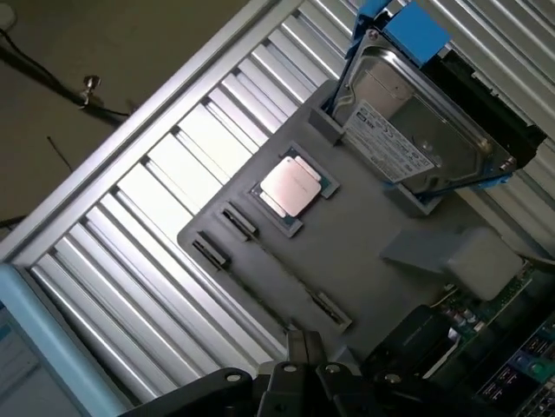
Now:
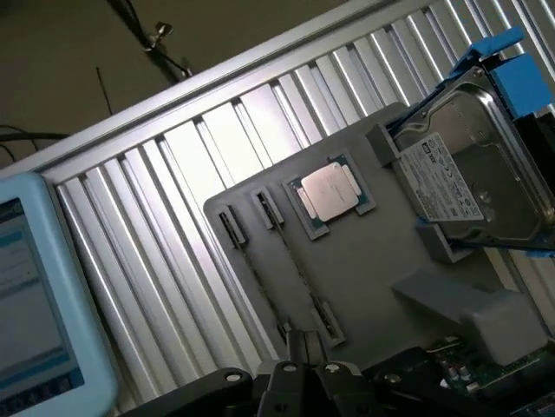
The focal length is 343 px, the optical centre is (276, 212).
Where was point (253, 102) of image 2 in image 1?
[192, 126]
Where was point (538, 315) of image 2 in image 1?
[526, 236]
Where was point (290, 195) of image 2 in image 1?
[255, 202]
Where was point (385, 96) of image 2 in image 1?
[315, 78]
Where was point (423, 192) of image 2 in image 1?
[377, 158]
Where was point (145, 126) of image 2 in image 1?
[97, 182]
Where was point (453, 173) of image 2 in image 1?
[392, 132]
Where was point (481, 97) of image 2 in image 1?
[385, 56]
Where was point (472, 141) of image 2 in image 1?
[394, 98]
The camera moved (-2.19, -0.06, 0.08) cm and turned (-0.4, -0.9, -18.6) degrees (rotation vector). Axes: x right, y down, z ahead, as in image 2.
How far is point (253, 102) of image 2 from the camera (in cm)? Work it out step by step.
Match in image 1: (192, 126)
Lens distortion: small
Without the rotation = (192, 126) rotated by (0.4, 0.9, 18.6) degrees = (230, 102)
Parallax in x = 230 - 253 = -23 px
Pixels from centre = 230 - 276 = -46 px
Depth = (focal length * move right - pixels from centre * move ahead) / parallax = (343 * (-2.19) - (-46) * 0.08) / (-23) = (-751.17 - (-3.68)) / (-23) = -747.49 / (-23) = 32.5 cm
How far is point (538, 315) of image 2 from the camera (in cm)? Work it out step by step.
Match in image 1: (526, 236)
Lens distortion: small
Without the rotation = (526, 236) rotated by (0.4, 0.9, 18.6) degrees = (513, 314)
Parallax in x = 513 - 538 = -25 px
Pixels from centre = 513 - 276 = 237 px
Depth = (focal length * move right - pixels from centre * move ahead) / parallax = (343 * (-2.19) - 237 * 0.08) / (-25) = (-751.17 - 18.96) / (-25) = -770.13 / (-25) = 30.8 cm
